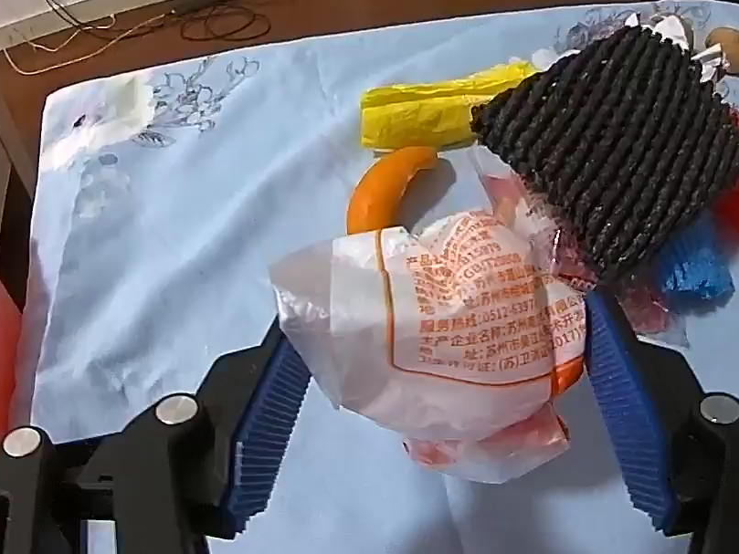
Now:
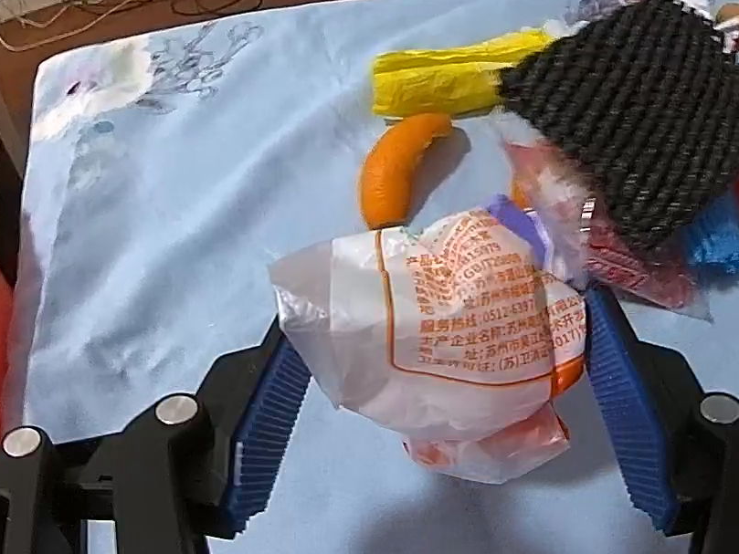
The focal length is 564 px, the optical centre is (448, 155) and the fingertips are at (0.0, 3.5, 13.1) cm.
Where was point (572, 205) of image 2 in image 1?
[543, 237]
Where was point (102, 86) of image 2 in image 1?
[106, 119]
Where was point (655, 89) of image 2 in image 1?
[626, 122]
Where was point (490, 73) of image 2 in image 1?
[471, 108]
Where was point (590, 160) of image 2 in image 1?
[558, 193]
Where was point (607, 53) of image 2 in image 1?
[580, 88]
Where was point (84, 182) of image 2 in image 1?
[89, 211]
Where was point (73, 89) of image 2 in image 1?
[79, 122]
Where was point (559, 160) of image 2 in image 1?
[530, 193]
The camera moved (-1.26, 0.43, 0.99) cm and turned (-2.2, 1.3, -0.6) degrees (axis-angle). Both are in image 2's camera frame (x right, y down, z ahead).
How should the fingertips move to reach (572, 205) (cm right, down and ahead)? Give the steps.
Same point in image 1: (543, 237)
Lens distortion: small
Without the rotation = (543, 237) rotated by (2.2, -1.3, 0.6) degrees = (529, 216)
Parallax in x = 529 - 572 = -43 px
Pixels from centre = 529 - 448 = 81 px
Depth = (focal length × move right - pixels from centre × move ahead) / parallax = (564 × (-1.26) - 81 × 0.99) / (-43) = (-710.64 - 80.19) / (-43) = -790.83 / (-43) = 18.4 cm
Right of the camera = (x - centre x) × depth / focal length = (572 - 448) × 18.4 / 564 = 4.0 cm
Down from the camera = (y - centre y) × depth / focal length = (205 - 155) × 18.4 / 564 = 1.6 cm
Offset = (right, down, depth) - fingertips = (4.0, 1.6, 18.4) - (0.0, 3.5, 13.1) = (4.0, -1.9, 5.3) cm
Would the fingertips close on that exact spot? no
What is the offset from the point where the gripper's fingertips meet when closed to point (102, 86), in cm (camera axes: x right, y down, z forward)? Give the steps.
Same point in image 1: (106, 119)
Lens distortion: large, but it mostly cancels out here
Without the rotation = (106, 119) rotated by (2.2, -1.3, 0.6) degrees = (88, 93)
Parallax in x = 88 - 102 = -14 px
Pixels from centre = 88 - 448 = -360 px
Depth = (focal length × move right - pixels from centre × move ahead) / parallax = (564 × (-1.26) - (-360) × 0.99) / (-14) = (-710.64 - (-356.4)) / (-14) = -354.24 / (-14) = 25.3 cm
Right of the camera ≈ -18.1 cm
Down from the camera ≈ -3.6 cm
Offset = (right, down, depth) - fingertips = (-18.1, -3.6, 25.3) - (0.0, 3.5, 13.1) = (-18.1, -7.1, 12.2) cm
Would the fingertips close on that exact spot? no
